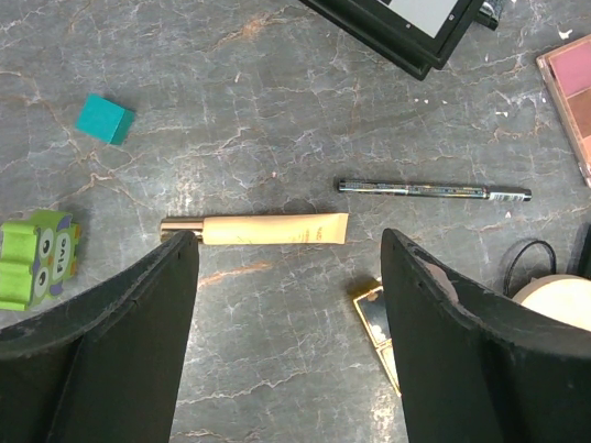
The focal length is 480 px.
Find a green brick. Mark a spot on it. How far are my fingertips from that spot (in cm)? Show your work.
Where the fingertips would meet: pixel (287, 240), depth: about 14.9 cm
Green brick: pixel (106, 119), depth: about 30.3 cm
Ahead = object depth - fingertip depth = 30.3 - 14.9 = 15.4 cm
Right of the fingertips: about -11.8 cm
Down from the fingertips: about -5.8 cm
Straight-line distance = sqrt(ahead^2 + right^2 + down^2) = sqrt(15.4^2 + (-11.8)^2 + (-5.8)^2) = 20.2 cm
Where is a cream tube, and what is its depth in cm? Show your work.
Position in the image: (307, 228)
Edges: (161, 231), (346, 228)
Span in the image = sqrt((346 - 161)^2 + (231 - 228)^2) = 185 px
Real span: about 12.7 cm
Distance = focal length * real span / span in the image = 480 * 12.7 / 185 = 33.0 cm
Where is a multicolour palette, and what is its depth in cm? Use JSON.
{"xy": [576, 68], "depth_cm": 34.4}
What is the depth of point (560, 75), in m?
0.344
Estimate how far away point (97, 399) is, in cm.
7.2
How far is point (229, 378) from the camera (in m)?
0.335
